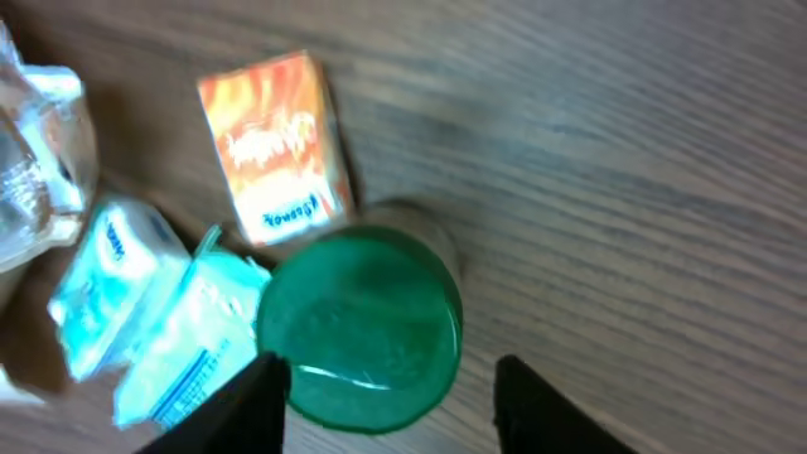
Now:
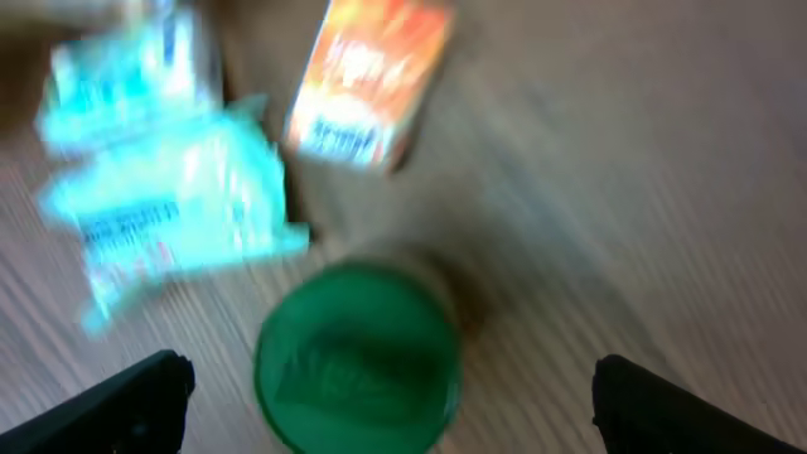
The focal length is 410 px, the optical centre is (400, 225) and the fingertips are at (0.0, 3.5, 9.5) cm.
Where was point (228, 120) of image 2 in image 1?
[202, 263]
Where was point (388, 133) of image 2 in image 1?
[325, 186]
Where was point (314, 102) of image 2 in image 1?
[252, 207]
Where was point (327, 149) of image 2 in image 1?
[289, 231]
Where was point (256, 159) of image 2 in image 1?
[244, 278]
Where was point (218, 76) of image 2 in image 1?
[170, 233]
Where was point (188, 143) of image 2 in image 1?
[186, 303]
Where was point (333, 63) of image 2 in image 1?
[243, 164]
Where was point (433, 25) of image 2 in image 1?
[296, 70]
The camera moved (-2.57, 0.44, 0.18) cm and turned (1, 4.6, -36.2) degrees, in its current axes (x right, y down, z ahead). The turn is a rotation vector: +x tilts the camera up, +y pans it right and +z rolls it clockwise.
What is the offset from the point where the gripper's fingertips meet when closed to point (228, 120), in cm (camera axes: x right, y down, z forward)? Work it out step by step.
In image 1: (202, 263)
Lens distortion: small
Corrected for the turn = (202, 263) rotated by (-1, -4.6, 36.2) degrees = (176, 132)
Parallax in x = 176 − 228 = -52 px
Pixels from centre = 176 − 400 = -224 px
Depth = (focal length × move right − pixels from centre × move ahead) ÷ parallax = (410 × (-2.57) − (-224) × 0.18) ÷ (-52) = (-1053.7 − (-40.32)) ÷ (-52) = -1013.38 ÷ (-52) = 19.5 cm
Right of the camera = (x − centre x) × depth ÷ focal length = (228 − 400) × 19.5 ÷ 410 = -8.2 cm
Down from the camera = (y − centre y) × depth ÷ focal length = (120 − 225) × 19.5 ÷ 410 = -5.0 cm
Offset = (right, down, depth) − fingertips = (-8.2, -5.0, 19.5) − (0.0, 3.5, 9.5) = (-8.2, -8.5, 10.0) cm
Between the fingers? no
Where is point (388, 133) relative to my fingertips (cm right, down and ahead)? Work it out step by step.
In image 1: (325, 186)
Lens distortion: small
Corrected for the turn = (325, 186) rotated by (-1, -4.6, 36.2) degrees = (329, 145)
Parallax in x = 329 − 388 = -59 px
Pixels from centre = 329 − 400 = -71 px
Depth = (focal length × move right − pixels from centre × move ahead) ÷ parallax = (410 × (-2.57) − (-71) × 0.18) ÷ (-59) = (-1053.7 − (-12.78)) ÷ (-59) = -1040.92 ÷ (-59) = 17.6 cm
Right of the camera = (x − centre x) × depth ÷ focal length = (388 − 400) × 17.6 ÷ 410 = -0.5 cm
Down from the camera = (y − centre y) × depth ÷ focal length = (133 − 225) × 17.6 ÷ 410 = -3.9 cm
Offset = (right, down, depth) − fingertips = (-0.5, -3.9, 17.6) − (0.0, 3.5, 9.5) = (-0.5, -7.4, 8.1) cm
Between the fingers? no
